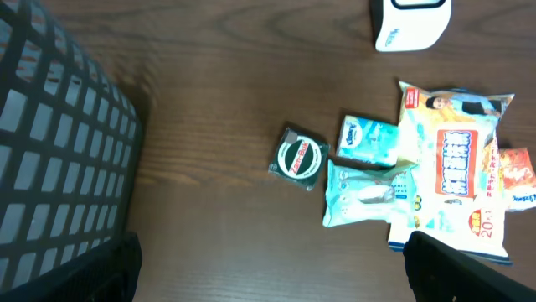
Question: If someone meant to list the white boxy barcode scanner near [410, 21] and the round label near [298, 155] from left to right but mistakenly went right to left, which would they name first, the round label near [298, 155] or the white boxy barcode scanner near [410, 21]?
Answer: the white boxy barcode scanner

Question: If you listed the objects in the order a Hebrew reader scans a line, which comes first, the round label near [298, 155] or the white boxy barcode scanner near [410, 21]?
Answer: the white boxy barcode scanner

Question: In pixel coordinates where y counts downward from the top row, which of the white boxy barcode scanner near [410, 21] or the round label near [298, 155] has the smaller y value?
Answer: the white boxy barcode scanner

